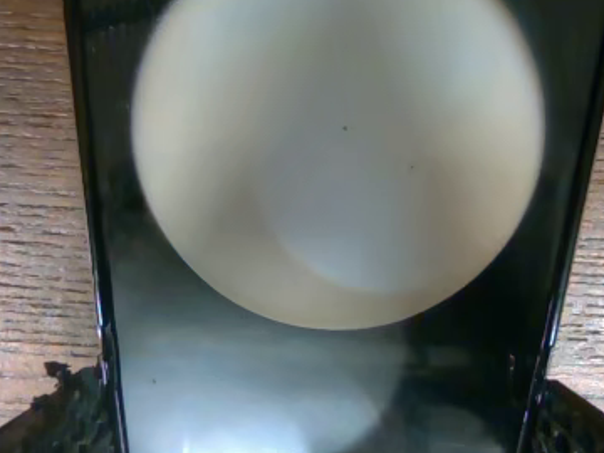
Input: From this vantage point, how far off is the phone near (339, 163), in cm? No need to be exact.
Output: That's 8 cm.
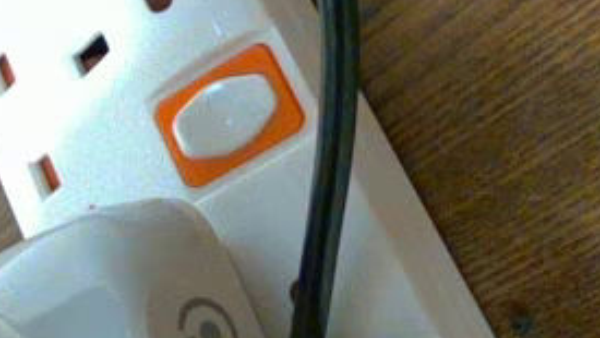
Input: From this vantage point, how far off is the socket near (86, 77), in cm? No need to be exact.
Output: That's 13 cm.
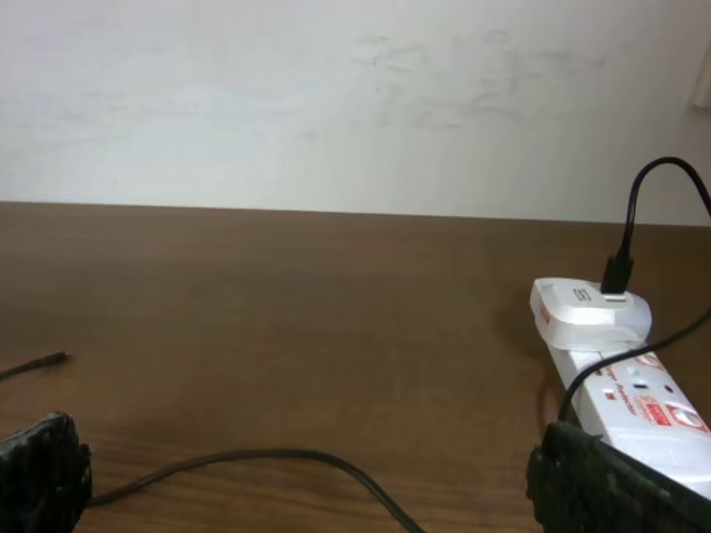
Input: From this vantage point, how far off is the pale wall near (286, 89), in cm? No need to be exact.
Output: That's 56 cm.
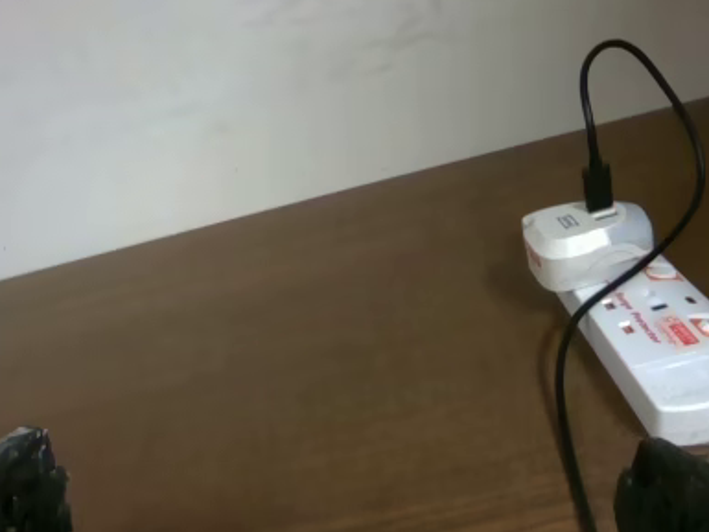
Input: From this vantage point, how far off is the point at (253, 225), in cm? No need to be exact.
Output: That's 61 cm.
